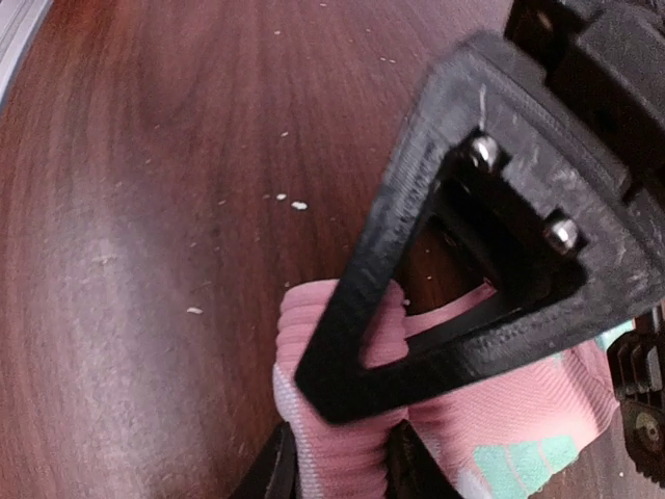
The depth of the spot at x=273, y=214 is 4.7 inches.
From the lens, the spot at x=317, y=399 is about 3.1 inches away.
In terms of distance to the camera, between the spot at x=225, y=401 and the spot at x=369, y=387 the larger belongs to the spot at x=225, y=401.
